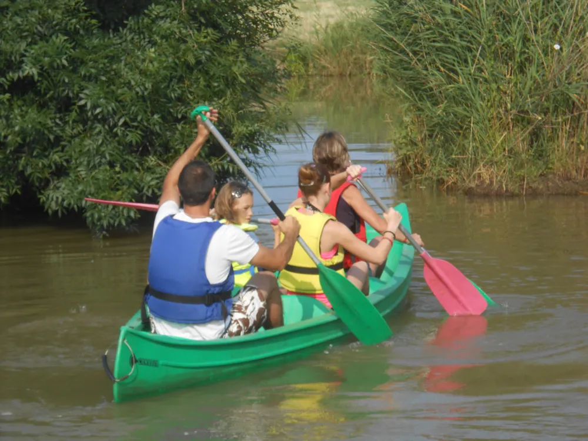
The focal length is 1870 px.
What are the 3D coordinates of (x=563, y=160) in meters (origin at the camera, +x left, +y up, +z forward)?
(-3.03, 0.68, 20.97)

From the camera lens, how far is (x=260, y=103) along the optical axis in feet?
64.7

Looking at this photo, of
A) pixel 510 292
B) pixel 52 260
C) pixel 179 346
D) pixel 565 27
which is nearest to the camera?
pixel 179 346

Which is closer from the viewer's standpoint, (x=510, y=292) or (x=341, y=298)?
(x=341, y=298)

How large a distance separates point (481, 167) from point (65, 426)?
12.4 metres

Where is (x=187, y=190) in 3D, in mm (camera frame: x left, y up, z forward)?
(556, 158, 9742)

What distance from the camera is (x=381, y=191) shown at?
73.3 feet

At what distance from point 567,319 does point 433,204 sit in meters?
8.22

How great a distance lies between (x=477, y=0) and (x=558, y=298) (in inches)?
282

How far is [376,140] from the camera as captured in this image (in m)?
30.3

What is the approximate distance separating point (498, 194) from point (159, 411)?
12.0 metres

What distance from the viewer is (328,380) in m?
10.7

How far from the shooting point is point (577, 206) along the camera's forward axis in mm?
20031

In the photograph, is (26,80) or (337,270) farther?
(26,80)

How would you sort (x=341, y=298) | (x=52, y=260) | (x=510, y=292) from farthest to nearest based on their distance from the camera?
(x=52, y=260) → (x=510, y=292) → (x=341, y=298)

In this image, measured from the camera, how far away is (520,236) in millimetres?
17719

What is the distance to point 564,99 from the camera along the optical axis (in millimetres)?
20500

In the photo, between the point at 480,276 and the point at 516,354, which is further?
the point at 480,276

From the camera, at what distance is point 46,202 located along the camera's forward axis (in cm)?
1798

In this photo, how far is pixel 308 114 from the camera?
36.0 m

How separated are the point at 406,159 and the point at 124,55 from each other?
6782mm

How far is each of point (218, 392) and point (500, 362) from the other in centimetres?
190

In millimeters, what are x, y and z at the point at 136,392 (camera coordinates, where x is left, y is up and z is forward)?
(825, -899, 9766)
